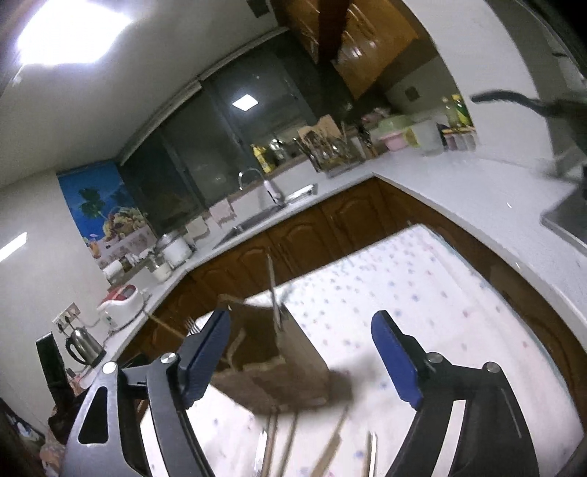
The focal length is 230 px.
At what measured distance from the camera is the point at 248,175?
1.74 metres

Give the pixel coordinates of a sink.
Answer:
(264, 217)

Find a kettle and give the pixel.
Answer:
(83, 345)

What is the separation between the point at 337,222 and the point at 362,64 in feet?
3.17

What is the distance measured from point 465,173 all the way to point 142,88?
2.17 metres

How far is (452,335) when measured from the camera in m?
0.24

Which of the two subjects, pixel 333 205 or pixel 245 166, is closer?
pixel 333 205

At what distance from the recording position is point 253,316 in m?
0.28

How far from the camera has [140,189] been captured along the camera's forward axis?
2006 millimetres

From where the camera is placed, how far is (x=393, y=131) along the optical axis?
1274 millimetres

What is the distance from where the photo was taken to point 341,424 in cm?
22.3

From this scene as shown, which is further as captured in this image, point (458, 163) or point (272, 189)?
point (272, 189)

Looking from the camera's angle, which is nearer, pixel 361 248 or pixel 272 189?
pixel 361 248

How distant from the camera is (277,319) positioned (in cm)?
24.6

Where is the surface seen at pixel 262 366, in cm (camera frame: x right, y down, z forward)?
(-4.2, 13.3, 23.7)

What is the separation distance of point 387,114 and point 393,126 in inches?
10.78

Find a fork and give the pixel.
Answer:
[191,325]

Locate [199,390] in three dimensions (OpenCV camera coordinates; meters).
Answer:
(-0.040, 0.055, 0.071)

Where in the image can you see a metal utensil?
[272,290]

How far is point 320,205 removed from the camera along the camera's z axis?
124.6cm

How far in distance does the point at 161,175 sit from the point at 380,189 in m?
2.09
